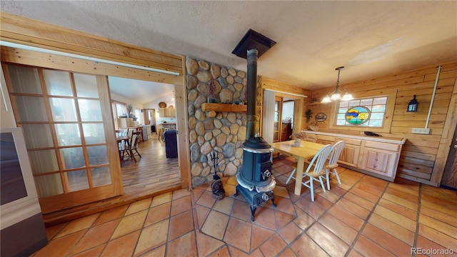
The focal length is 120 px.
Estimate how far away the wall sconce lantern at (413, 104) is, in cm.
227.7
